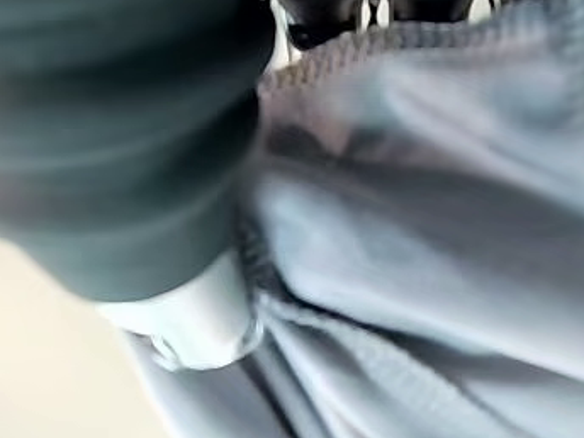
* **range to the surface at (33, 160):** 6.0 centimeters.
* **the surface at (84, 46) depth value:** 5.4 centimeters.
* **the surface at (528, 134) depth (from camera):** 7.2 centimeters.
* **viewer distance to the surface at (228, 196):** 7.6 centimeters.
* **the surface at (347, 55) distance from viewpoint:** 8.0 centimeters.
